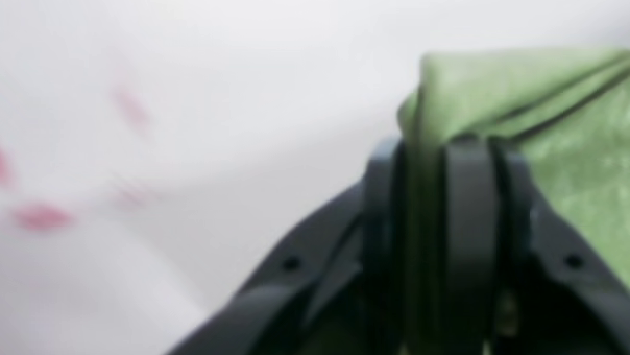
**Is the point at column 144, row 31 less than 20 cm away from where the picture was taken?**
No.

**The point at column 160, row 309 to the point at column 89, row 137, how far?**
They're about 9.5 cm apart.

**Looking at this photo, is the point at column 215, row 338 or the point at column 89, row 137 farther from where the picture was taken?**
That would be the point at column 89, row 137.

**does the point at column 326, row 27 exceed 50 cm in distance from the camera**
No.

